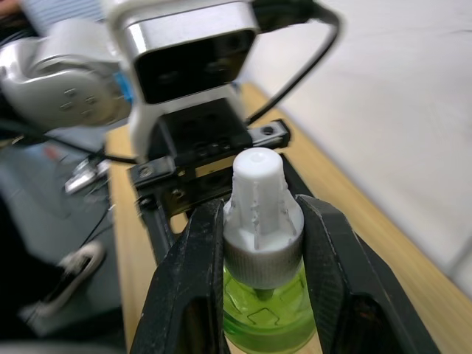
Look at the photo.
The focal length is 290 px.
object width the small white cap:
23 millimeters
the small white cap length:
43 millimeters
